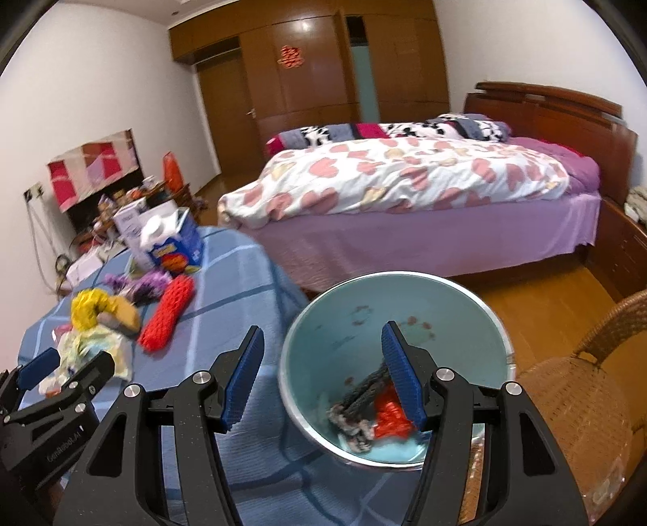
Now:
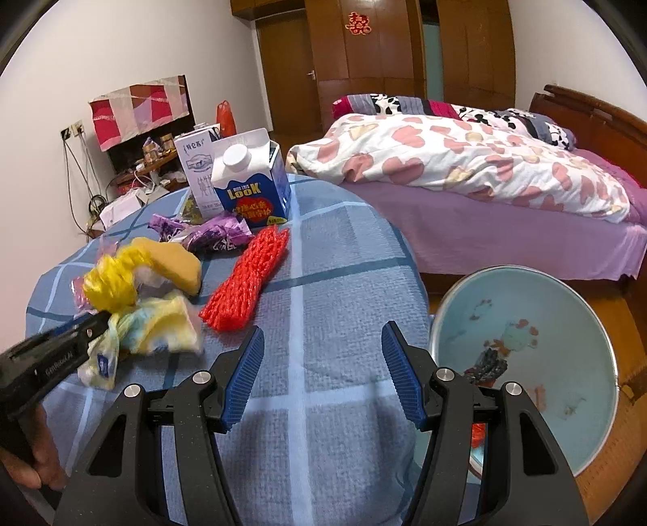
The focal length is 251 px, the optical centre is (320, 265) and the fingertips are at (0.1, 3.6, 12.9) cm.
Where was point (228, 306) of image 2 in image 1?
[150, 333]
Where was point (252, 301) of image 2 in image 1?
[167, 330]
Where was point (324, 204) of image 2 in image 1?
[225, 251]
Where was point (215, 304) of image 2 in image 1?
[144, 335]
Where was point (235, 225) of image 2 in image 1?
[160, 277]
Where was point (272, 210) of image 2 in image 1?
[189, 261]
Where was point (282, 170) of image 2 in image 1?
[193, 229]
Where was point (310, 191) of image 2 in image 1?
[218, 241]
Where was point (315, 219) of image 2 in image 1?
[217, 264]
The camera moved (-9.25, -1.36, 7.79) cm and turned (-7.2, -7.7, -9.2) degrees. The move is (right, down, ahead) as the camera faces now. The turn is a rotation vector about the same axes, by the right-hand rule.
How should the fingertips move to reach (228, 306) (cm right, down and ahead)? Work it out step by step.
In image 1: (150, 333)
Lens distortion: too large to triangulate
Estimated depth ≈ 17.0 cm
Right of the camera ≈ -6.6 cm
Down from the camera ≈ 2.9 cm
From the fingertips = (right, down, depth) - fingertips = (-6.6, 2.9, 17.0) - (0.1, 3.6, 12.9) = (-6.7, -0.7, 4.1) cm
Between the fingers? no
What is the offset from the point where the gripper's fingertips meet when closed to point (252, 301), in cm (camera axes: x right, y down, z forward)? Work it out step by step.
In image 1: (167, 330)
Lens distortion: too large to triangulate
Estimated depth ≈ 18.3 cm
Right of the camera ≈ -5.1 cm
Down from the camera ≈ 2.7 cm
From the fingertips = (right, down, depth) - fingertips = (-5.1, 2.7, 18.3) - (0.1, 3.6, 12.9) = (-5.2, -0.9, 5.4) cm
Between the fingers? no
